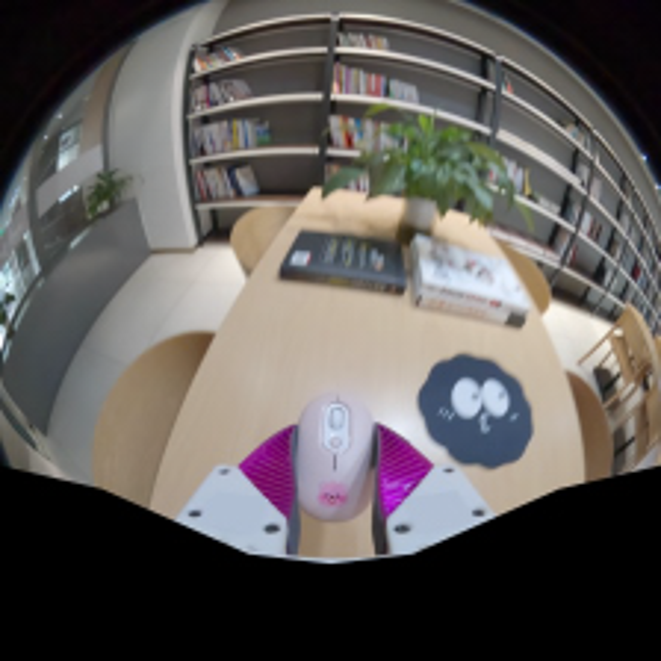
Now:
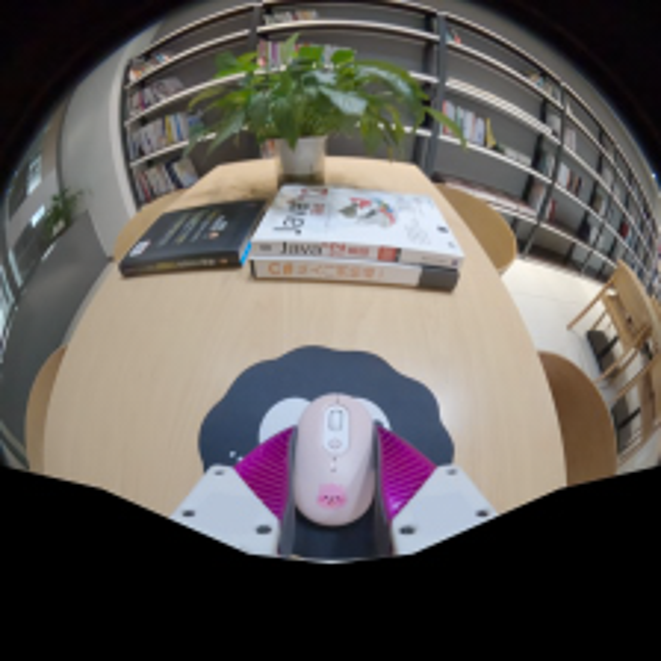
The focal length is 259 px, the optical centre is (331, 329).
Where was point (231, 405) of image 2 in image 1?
[433, 384]
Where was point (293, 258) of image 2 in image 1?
[446, 298]
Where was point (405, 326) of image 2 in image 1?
[503, 347]
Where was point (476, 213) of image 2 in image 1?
[522, 267]
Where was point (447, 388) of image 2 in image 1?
[525, 380]
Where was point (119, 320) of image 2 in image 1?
[301, 318]
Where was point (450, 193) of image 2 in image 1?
[503, 248]
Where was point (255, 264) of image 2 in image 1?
[422, 297]
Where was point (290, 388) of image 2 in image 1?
[461, 375]
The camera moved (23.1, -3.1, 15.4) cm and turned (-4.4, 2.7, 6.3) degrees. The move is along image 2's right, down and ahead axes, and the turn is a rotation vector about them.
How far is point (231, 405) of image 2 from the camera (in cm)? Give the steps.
In image 1: (433, 384)
Lens distortion: too large to triangulate
Depth ~ 21.3 cm
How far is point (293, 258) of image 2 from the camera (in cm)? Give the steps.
In image 1: (446, 298)
Lens distortion: too large to triangulate
Depth ~ 30.2 cm
